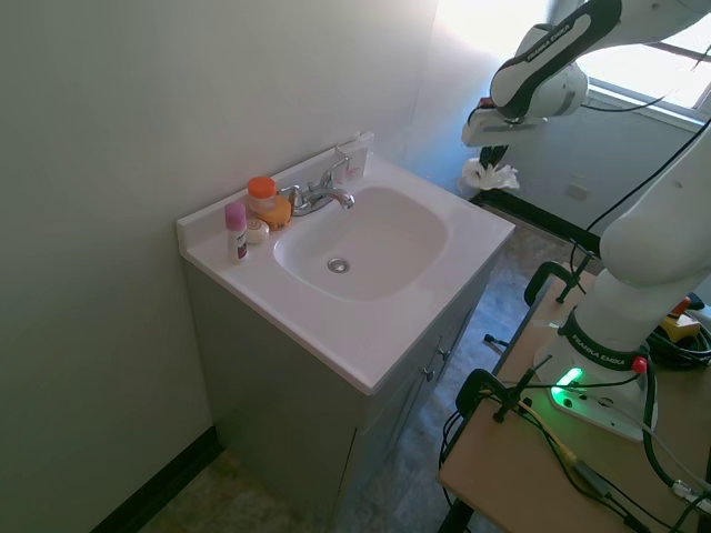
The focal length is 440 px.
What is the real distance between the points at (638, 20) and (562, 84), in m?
0.172
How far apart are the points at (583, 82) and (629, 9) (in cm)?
18.7
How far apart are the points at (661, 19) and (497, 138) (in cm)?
39.4
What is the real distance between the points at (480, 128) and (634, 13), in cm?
35.6
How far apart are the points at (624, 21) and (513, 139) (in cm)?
38.5
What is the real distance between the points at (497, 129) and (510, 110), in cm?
17.7
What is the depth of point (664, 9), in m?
0.578
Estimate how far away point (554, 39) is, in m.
0.678
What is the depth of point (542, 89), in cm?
75.5
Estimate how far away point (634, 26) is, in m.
0.606
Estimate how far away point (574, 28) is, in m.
0.649
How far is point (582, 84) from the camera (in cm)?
78.1
